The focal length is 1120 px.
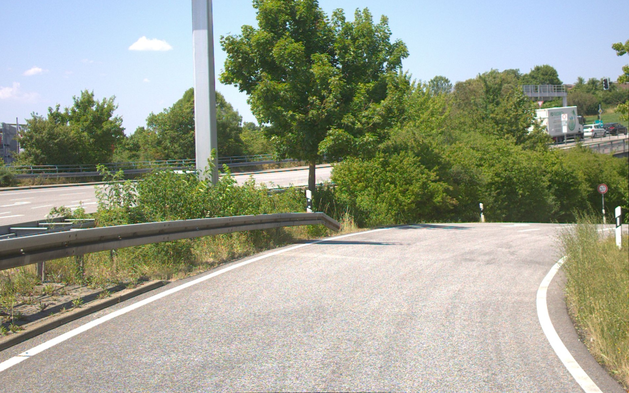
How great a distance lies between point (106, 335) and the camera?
34.3 feet

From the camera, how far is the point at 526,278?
707 inches

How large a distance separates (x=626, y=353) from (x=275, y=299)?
17.0ft

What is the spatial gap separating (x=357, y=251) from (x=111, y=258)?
7982mm

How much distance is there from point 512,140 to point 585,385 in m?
46.4

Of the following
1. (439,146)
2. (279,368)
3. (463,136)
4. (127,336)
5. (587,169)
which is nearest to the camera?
(279,368)

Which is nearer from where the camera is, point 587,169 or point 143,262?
point 143,262

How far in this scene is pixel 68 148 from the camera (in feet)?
255

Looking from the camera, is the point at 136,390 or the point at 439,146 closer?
the point at 136,390

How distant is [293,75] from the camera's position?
35.0m

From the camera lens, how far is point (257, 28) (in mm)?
35044

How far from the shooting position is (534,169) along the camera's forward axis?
180 feet

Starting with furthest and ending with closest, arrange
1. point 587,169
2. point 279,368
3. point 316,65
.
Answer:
point 587,169
point 316,65
point 279,368

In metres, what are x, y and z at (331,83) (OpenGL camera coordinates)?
(0.56, 3.14, -32.56)

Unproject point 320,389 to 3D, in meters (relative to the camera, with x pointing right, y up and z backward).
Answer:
(0.06, -1.42, -8.15)

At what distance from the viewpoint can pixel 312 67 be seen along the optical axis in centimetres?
3310

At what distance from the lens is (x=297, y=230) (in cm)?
2585

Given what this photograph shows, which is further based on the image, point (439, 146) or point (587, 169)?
point (587, 169)

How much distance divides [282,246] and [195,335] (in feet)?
41.2

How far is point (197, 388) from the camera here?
8.11m

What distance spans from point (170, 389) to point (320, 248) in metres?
15.3

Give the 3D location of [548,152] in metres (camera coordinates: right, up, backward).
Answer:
(13.48, 2.30, -63.97)

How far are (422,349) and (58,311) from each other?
3.91 meters
